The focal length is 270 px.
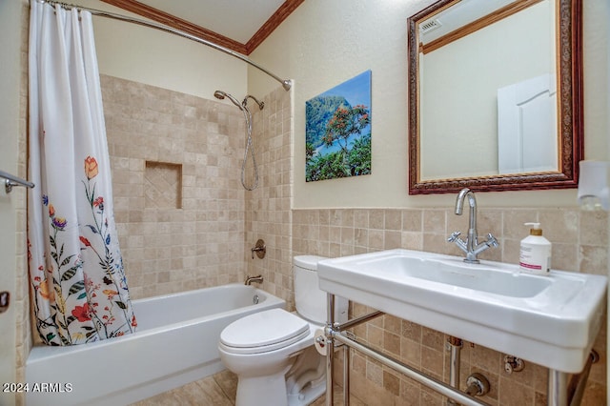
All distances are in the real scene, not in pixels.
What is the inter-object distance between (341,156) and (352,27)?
74 cm

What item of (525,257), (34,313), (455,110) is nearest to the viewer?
(525,257)

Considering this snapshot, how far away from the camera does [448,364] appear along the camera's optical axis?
108 centimetres

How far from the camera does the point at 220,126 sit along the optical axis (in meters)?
2.48

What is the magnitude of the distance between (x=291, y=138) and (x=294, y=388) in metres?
1.60

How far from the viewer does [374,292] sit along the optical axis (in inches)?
30.4

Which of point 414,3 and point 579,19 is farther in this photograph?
point 414,3

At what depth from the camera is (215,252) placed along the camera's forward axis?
2432 millimetres

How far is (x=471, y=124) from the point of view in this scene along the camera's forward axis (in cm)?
108

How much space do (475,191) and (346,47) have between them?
1.11 meters

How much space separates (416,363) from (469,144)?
97cm

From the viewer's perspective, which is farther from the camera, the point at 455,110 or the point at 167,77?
the point at 167,77

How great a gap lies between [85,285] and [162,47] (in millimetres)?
1869

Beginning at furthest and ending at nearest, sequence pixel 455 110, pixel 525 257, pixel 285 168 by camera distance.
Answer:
pixel 285 168 > pixel 455 110 > pixel 525 257

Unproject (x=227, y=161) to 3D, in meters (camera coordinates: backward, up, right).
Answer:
(-2.52, 0.39, -0.72)

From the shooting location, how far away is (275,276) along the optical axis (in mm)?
2129

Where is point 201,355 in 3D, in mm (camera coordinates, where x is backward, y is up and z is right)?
(-1661, -942, -637)

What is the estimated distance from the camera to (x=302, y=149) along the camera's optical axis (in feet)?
6.33

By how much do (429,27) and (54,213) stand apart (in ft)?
6.67

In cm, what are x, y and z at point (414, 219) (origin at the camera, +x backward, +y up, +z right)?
(-123, -8, 50)

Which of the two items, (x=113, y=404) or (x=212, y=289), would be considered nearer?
(x=113, y=404)

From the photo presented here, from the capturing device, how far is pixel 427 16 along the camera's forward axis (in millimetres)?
1188

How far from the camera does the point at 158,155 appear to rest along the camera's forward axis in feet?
7.10
